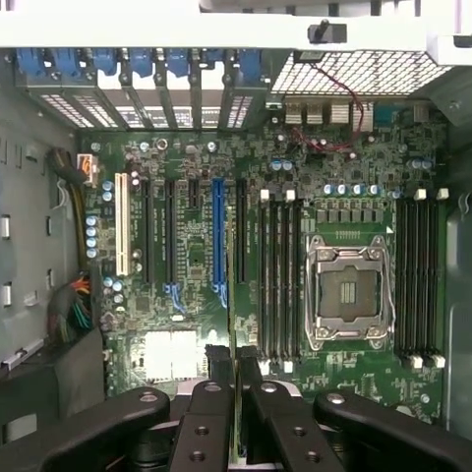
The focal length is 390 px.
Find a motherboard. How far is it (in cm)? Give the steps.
Pixel: (294, 238)
Edges: (91, 263), (441, 267)
Apparent size = sqrt((441 - 91)^2 + (267 - 263)^2) = 350 px
Actual size: about 31.3 cm
Depth = focal length * actual size / apparent size = 390 * 31.3 / 350 = 34.9 cm
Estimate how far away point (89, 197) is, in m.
0.336
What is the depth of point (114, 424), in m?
0.087
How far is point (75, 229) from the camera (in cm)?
33.1
